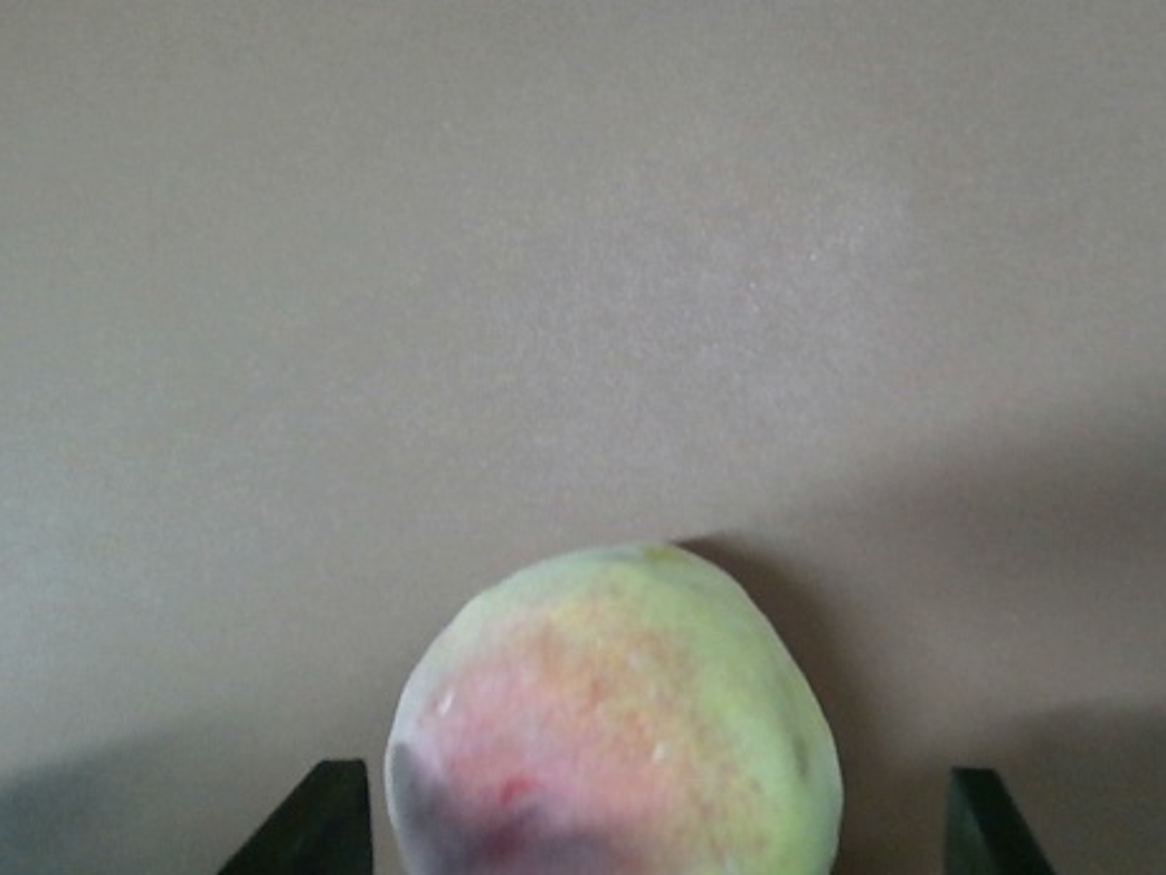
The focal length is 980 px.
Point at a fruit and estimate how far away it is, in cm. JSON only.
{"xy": [614, 790], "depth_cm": 14.2}
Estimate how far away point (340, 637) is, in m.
0.217
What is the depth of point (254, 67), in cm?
22.0
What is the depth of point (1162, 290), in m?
0.174
